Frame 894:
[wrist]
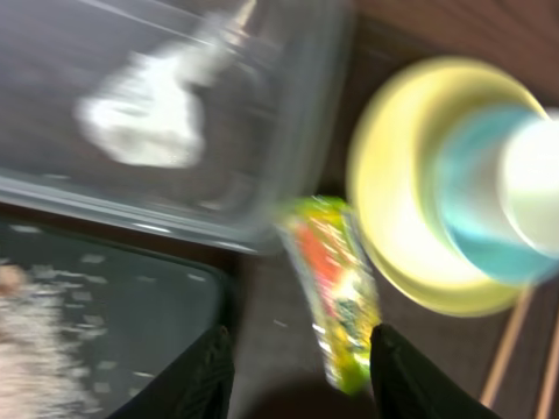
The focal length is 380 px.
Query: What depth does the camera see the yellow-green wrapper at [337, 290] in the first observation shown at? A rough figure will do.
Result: 0.27 m.
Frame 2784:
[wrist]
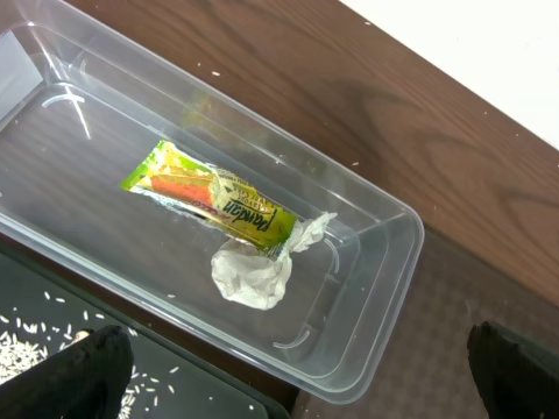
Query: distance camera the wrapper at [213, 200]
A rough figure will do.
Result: 0.30 m.
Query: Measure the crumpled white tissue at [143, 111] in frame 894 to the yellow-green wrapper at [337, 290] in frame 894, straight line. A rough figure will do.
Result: 0.17 m.
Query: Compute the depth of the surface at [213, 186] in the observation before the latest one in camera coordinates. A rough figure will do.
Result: 0.26 m.
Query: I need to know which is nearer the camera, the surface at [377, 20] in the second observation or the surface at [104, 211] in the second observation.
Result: The surface at [104, 211] in the second observation.
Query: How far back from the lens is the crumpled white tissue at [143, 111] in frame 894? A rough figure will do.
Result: 0.22 m.
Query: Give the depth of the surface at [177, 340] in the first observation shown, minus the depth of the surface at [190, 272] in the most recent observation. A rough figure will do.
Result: -0.05 m.
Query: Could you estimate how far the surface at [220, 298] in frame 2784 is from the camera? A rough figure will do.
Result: 0.31 m.
